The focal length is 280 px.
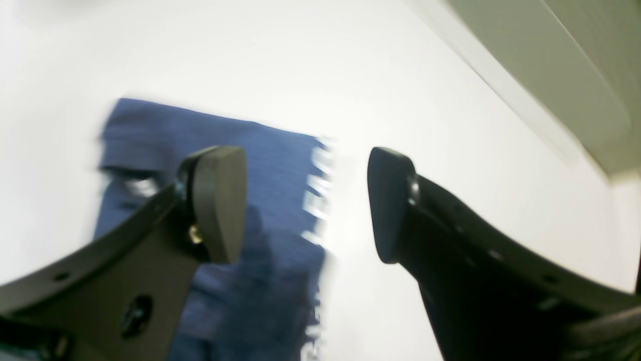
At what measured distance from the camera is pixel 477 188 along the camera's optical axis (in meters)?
0.355

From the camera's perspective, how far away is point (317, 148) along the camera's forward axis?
270 mm

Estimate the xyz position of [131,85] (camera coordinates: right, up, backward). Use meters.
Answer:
(-0.148, 0.074, -0.214)

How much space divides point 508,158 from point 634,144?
9.67 inches

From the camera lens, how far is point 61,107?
19.5 cm

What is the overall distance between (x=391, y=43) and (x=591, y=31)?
266mm

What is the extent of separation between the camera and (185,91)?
0.230 metres

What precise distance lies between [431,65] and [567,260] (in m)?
0.349

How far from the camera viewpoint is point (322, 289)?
9.68 inches

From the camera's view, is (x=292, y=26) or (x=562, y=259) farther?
(x=562, y=259)

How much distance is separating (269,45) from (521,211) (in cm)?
39.0

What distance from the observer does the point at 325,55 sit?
294 millimetres

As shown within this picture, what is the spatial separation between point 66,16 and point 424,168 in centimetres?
35.4

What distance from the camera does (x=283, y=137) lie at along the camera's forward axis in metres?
0.256

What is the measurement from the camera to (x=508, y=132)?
1.319 ft

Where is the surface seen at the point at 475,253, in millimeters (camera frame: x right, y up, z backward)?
(34, -16, -60)

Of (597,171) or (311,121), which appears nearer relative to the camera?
(311,121)

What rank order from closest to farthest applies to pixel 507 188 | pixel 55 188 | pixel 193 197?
pixel 193 197 → pixel 55 188 → pixel 507 188

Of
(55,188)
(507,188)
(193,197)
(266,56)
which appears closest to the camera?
(193,197)

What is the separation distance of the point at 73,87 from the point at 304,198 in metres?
0.195

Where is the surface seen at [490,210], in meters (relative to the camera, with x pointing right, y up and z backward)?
(0.220, -0.038, -0.355)

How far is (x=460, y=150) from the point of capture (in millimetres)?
355
